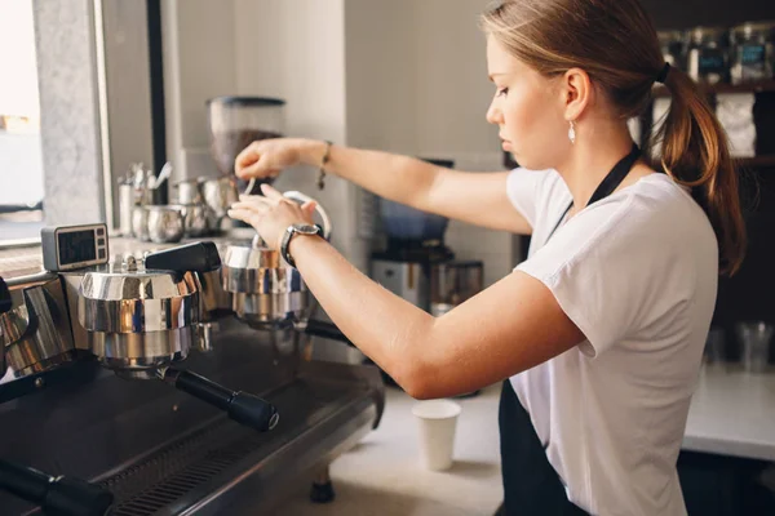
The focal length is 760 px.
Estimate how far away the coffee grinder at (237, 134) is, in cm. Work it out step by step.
Endpoints: (231, 95), (231, 176)
Physical size ≈ 18.2 cm
Size in the image = 176 - 95 = 81 px
Depth = focal length × physical size / size in the image = 760 × 18.2 / 81 = 170.8 cm
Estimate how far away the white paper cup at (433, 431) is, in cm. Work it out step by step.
Endpoints: (436, 399), (436, 471)
Physical size ≈ 12.5 cm
Size in the image = 471 - 399 = 72 px
Depth = focal length × physical size / size in the image = 760 × 12.5 / 72 = 131.9 cm
